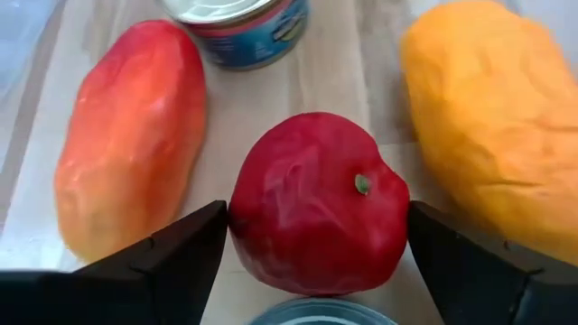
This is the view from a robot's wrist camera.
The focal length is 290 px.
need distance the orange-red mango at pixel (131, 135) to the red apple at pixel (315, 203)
8.6 cm
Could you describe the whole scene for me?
A black gripper has its two fingers on either side of a shiny, deep red, fruit-like object on a pale wood-patterned surface. An elongated red and orange fruit shape lies to the left and a large yellow-orange one to the right. A small can with a blue label stands behind them, and a round rim peeks in at the bottom.
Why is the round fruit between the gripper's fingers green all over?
It isn't green; it's deep red with a small green spot.
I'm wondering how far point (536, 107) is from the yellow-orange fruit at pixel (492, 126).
1.5 cm
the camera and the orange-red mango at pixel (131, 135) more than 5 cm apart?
Yes
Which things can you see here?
I can see three fruit-like objects, a small can, the rim of something round at the bottom, part of something clear at the top left, and two black gripper fingers on a wooden-looking surface.
